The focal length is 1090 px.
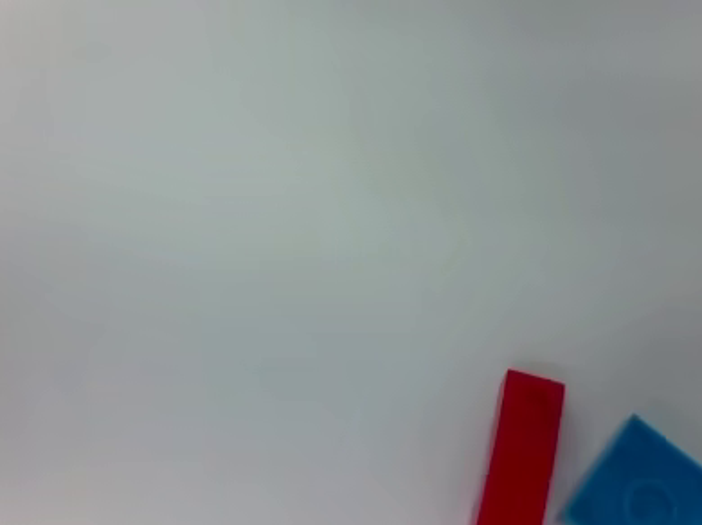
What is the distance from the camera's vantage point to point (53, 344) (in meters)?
0.29

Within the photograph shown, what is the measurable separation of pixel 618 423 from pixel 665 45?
111mm

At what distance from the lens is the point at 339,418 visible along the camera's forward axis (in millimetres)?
288

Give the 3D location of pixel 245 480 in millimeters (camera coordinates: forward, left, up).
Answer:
(283, 27, -56)

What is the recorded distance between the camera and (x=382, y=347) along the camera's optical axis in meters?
0.29

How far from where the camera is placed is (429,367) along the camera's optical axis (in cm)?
29.2

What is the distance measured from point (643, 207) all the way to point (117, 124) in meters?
0.15

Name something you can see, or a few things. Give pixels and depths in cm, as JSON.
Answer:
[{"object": "flat red block", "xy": [517, 471], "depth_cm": 28.1}, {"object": "blue block", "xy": [648, 506], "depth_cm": 28.1}]

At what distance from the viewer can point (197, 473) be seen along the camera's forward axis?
0.28 metres

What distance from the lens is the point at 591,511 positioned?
281mm

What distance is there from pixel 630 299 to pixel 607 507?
0.183ft

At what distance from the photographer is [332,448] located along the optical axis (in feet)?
0.94

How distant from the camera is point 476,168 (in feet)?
1.01

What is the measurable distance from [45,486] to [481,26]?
0.579 feet

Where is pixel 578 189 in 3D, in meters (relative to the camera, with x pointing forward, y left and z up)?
(0.306, -0.064, 0.020)
